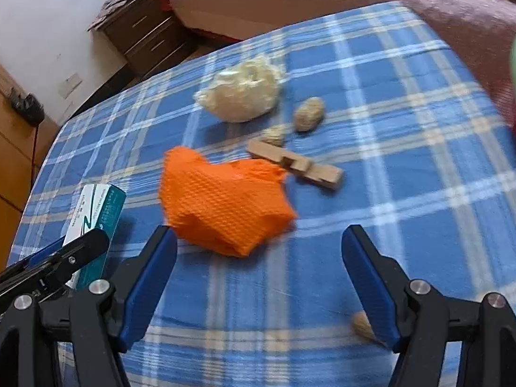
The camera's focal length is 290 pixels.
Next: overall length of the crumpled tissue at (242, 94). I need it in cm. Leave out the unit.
7.0
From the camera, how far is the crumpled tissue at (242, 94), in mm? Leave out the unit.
221
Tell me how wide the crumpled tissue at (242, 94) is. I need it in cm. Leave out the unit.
4.7
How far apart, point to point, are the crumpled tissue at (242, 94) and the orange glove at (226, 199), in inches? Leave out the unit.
3.7
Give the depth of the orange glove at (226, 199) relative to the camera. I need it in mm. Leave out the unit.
159
